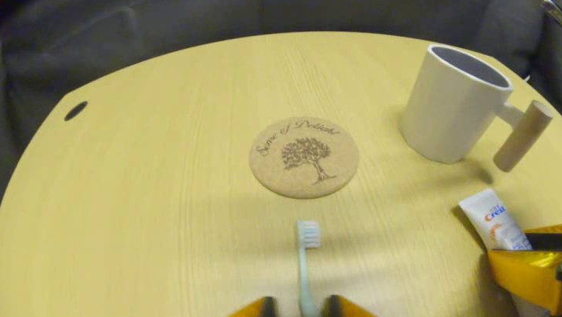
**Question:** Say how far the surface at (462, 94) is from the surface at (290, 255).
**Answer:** The 3D distance between the surface at (462, 94) and the surface at (290, 255) comes to 20.2 centimeters.

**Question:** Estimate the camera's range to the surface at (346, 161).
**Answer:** The distance from the camera to the surface at (346, 161) is 21.6 centimeters.

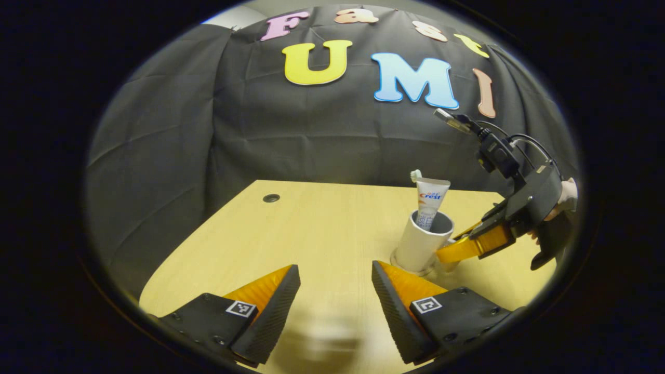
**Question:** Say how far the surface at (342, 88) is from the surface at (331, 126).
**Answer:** The 3D distance between the surface at (342, 88) and the surface at (331, 126) comes to 21.6 centimeters.

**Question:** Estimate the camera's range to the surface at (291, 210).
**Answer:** The distance from the camera to the surface at (291, 210) is 51.1 centimeters.

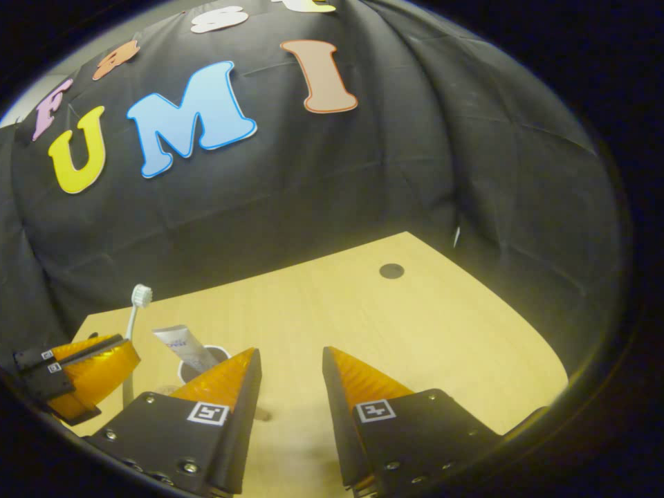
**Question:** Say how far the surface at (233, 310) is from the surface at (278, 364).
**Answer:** The 3D distance between the surface at (233, 310) and the surface at (278, 364) comes to 19.5 centimeters.

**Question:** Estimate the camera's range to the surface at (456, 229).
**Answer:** The distance from the camera to the surface at (456, 229) is 66.6 centimeters.

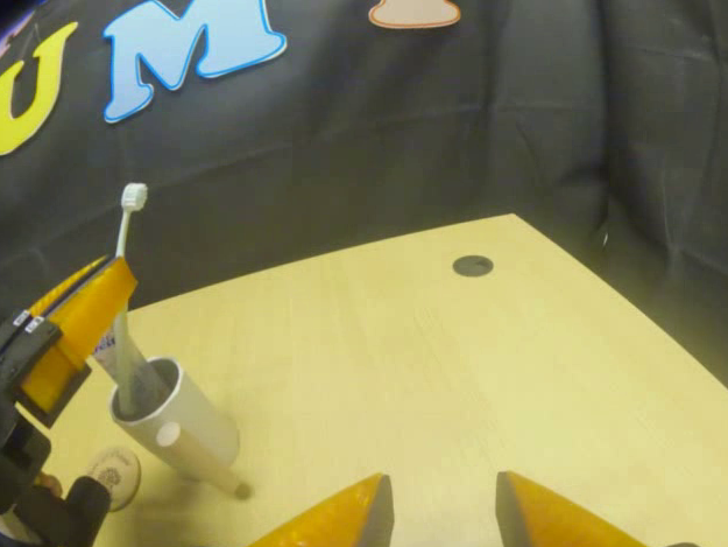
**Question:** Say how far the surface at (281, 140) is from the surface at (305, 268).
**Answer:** The 3D distance between the surface at (281, 140) and the surface at (305, 268) comes to 24.0 centimeters.

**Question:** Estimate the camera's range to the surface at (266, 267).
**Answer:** The distance from the camera to the surface at (266, 267) is 66.7 centimeters.

